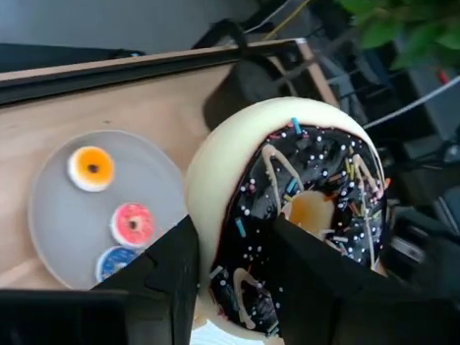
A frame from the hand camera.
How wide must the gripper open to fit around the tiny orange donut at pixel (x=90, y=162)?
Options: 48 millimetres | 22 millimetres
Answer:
48 millimetres
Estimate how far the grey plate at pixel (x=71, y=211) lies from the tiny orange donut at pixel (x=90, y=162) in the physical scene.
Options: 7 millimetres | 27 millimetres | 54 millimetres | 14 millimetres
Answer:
54 millimetres
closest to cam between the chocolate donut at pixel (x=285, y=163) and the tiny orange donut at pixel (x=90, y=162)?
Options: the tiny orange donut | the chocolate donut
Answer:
the chocolate donut
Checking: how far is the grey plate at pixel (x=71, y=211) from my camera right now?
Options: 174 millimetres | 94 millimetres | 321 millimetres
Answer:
321 millimetres
